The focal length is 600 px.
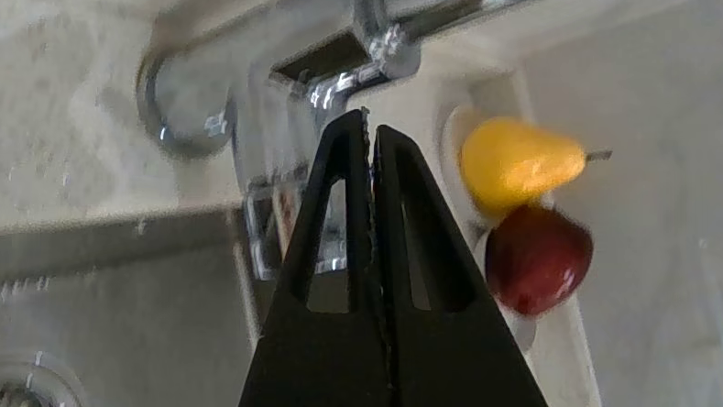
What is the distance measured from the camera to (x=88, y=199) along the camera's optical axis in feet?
0.712

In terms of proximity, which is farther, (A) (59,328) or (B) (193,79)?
(A) (59,328)

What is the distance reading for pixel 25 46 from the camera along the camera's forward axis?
0.204 m

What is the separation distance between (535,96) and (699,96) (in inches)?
5.33

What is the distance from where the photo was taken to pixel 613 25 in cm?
54.2

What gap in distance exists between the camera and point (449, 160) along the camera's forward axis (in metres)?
0.516

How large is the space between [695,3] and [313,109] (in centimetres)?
42.9

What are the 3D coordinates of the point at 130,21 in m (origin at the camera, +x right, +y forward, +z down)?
(-0.101, 0.247, -0.079)

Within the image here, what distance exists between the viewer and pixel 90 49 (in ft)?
0.747

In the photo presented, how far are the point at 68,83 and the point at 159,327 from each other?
1.027ft

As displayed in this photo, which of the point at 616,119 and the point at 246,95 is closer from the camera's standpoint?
the point at 246,95

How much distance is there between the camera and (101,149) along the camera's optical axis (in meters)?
0.225

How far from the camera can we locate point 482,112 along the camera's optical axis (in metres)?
0.582

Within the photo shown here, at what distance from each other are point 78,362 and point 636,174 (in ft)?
1.598

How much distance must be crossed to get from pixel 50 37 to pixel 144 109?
4.8 cm

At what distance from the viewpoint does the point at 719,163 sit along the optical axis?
0.512 m

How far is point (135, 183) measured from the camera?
0.237 meters

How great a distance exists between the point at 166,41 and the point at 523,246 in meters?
0.340

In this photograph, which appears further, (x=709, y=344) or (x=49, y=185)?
(x=709, y=344)

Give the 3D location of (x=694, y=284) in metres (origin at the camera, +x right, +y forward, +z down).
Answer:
(0.276, 0.529, 0.066)

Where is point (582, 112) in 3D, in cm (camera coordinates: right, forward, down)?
(20.3, 56.8, -8.6)
